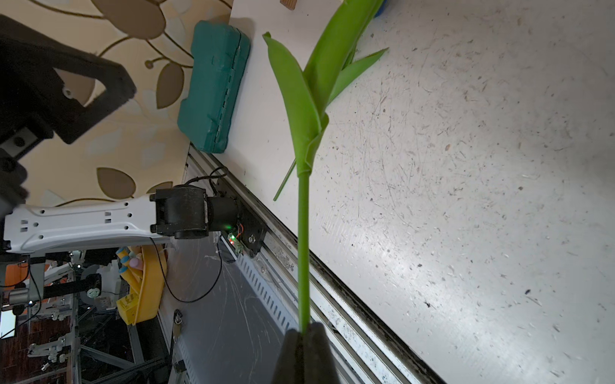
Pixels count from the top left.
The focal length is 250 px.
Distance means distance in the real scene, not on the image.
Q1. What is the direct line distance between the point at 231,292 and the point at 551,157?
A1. ~513 millimeters

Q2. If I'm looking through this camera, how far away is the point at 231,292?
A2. ~509 millimeters

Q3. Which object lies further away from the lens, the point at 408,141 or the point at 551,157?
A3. the point at 408,141

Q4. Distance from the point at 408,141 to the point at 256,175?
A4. ~283 millimeters

